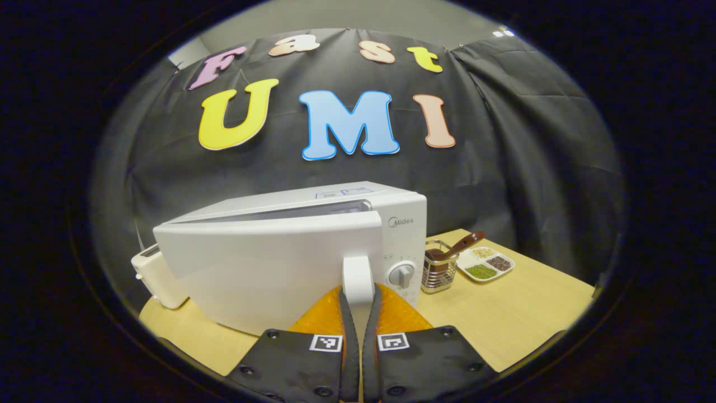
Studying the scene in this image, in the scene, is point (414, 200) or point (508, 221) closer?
point (414, 200)

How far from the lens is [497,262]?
0.39 metres

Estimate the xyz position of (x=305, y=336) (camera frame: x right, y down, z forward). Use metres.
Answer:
(-0.026, 0.073, 0.062)

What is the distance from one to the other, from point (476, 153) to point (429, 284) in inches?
29.77

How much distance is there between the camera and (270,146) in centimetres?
52.1

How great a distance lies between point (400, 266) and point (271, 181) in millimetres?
499

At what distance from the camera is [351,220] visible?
147 mm

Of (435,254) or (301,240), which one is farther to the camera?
(435,254)

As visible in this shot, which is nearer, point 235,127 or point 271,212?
point 271,212

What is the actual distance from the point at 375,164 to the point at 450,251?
43.1 cm

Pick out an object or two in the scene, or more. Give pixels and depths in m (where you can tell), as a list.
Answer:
- wooden table (520, 313)
- white microwave oven (291, 246): 0.138 m
- wire basket (438, 271)
- white toaster (159, 274)

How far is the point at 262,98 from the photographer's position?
48.3 cm

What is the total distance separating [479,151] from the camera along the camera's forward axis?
723 millimetres

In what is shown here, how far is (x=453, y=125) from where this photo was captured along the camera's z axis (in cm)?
69.0

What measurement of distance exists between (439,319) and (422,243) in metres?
0.21

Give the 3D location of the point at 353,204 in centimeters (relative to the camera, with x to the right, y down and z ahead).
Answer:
(-0.6, -0.1, 22.2)

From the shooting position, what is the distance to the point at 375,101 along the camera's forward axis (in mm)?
595

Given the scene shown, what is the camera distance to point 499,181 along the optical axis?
2.462ft
